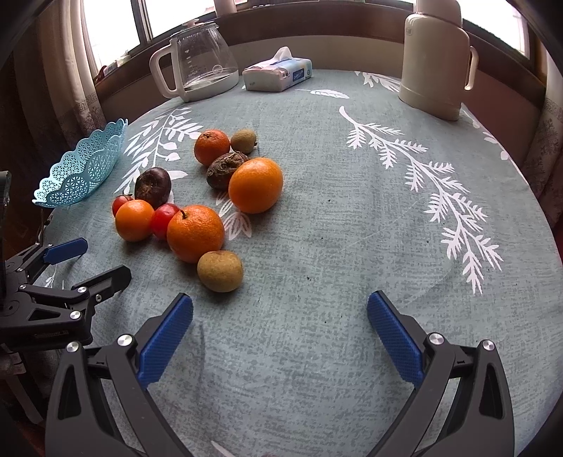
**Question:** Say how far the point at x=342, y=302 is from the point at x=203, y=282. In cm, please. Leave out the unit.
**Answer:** 8

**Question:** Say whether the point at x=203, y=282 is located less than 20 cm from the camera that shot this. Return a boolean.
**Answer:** true

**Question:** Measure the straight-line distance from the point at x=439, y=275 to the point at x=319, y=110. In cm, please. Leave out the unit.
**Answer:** 25

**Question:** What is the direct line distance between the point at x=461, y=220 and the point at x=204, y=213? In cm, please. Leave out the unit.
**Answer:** 20

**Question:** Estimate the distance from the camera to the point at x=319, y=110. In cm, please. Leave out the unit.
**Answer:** 26

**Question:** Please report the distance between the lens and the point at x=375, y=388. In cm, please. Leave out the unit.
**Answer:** 8

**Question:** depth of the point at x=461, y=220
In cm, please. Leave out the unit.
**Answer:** 13

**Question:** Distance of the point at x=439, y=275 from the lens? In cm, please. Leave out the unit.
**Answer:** 11

